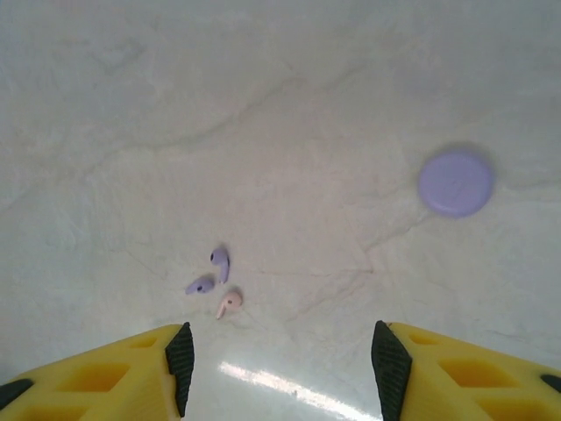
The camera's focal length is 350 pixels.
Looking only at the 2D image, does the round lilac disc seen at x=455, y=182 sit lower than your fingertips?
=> No.
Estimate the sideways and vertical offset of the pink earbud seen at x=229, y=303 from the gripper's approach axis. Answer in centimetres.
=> The in-plane displacement from the gripper axis to the pink earbud seen at x=229, y=303 amounts to 4.6 centimetres to the left and 14.3 centimetres down.
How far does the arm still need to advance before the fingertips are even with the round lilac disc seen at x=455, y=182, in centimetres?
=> Still 16.1 centimetres.
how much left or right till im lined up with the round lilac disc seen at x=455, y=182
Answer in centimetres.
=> 12.5 centimetres to the right to line up with the round lilac disc seen at x=455, y=182.
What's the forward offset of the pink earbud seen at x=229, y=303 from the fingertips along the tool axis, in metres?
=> It's 0.179 metres.
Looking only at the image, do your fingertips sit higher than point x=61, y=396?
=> Yes.
